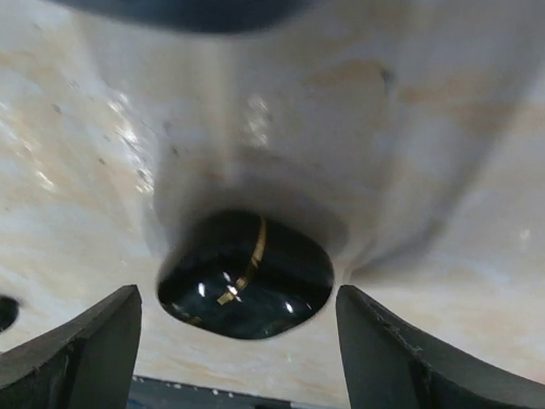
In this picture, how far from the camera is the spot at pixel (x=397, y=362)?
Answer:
Around 9.0 centimetres
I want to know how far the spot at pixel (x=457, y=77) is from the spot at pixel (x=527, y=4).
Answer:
Around 1.5 centimetres
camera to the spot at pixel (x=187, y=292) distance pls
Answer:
Around 12.0 centimetres
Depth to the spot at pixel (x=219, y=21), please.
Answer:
Around 8.3 centimetres
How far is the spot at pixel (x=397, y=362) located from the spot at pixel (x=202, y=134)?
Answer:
Around 6.4 centimetres
